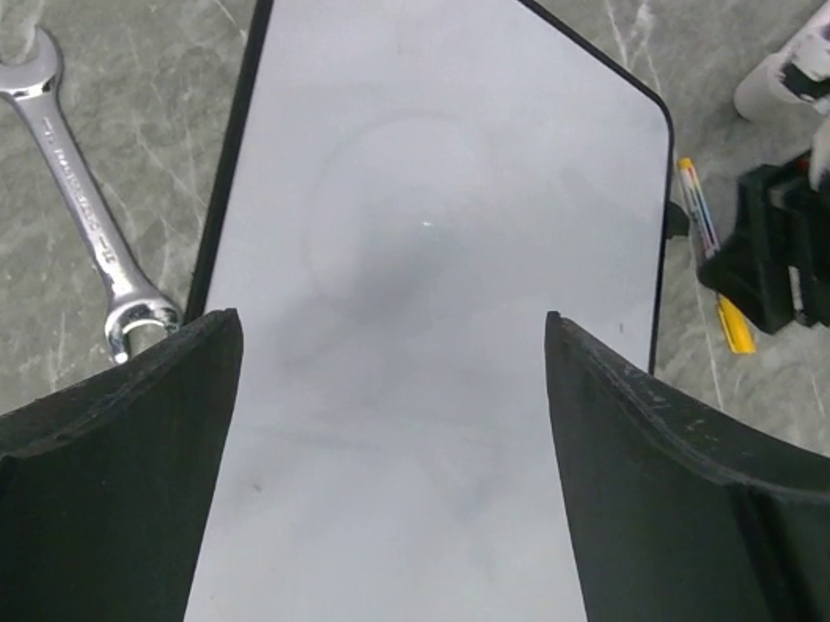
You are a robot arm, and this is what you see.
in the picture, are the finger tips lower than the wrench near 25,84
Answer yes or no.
Yes.
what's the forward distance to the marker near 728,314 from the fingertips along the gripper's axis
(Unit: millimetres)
Estimated 179 millimetres.
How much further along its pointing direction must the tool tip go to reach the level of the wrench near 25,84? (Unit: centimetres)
Around 24.9 centimetres forward.
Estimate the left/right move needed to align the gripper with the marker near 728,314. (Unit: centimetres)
21.6 centimetres right or so.
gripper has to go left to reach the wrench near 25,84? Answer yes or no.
yes
